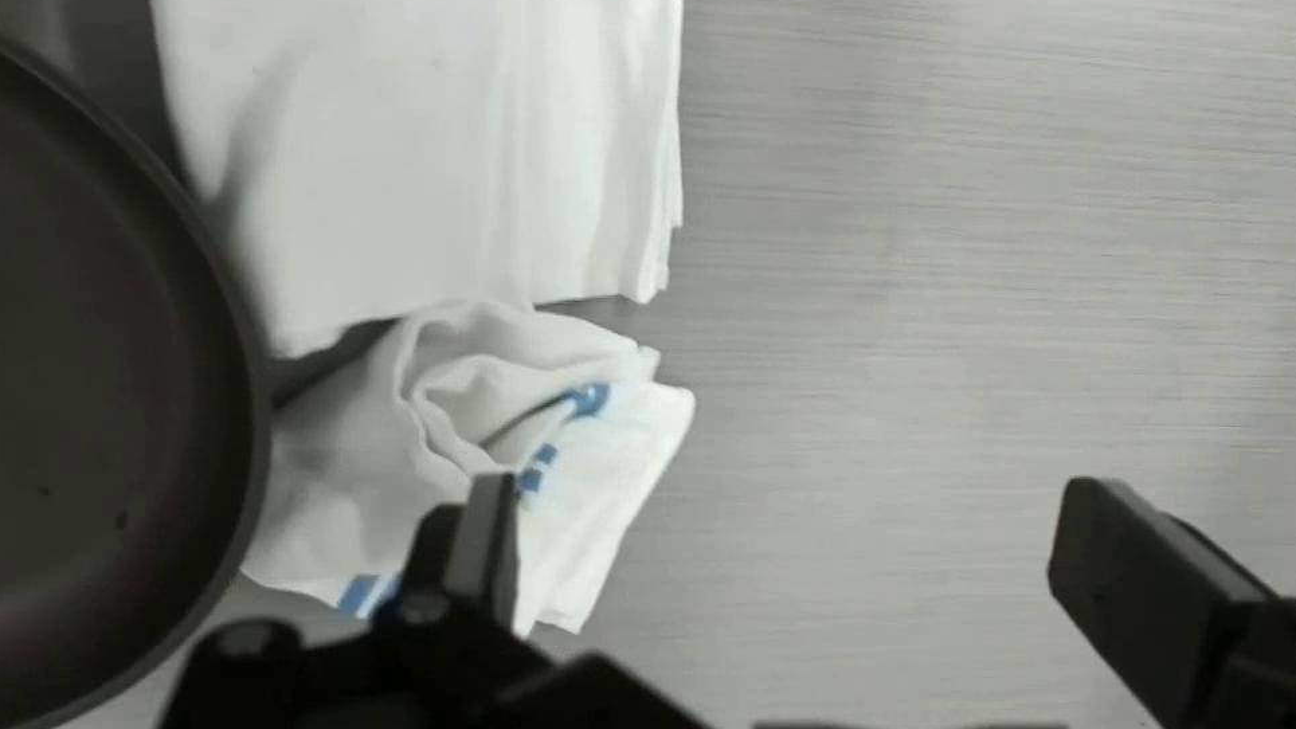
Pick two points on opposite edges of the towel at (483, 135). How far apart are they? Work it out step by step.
Physical size ~ 18.4 cm
Endpoints: (177, 135), (677, 135)
Size in the image = 677 - 177 = 500 px
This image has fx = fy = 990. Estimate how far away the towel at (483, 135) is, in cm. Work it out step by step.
Depth = focal length * physical size / size in the image = 990 * 18.4 / 500 = 36.4 cm
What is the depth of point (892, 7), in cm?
39.3
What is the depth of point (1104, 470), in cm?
51.3
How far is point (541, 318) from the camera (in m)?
0.416
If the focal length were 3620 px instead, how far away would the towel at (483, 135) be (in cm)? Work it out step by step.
Depth = focal length * physical size / size in the image = 3620 * 18.4 / 500 = 133.2 cm
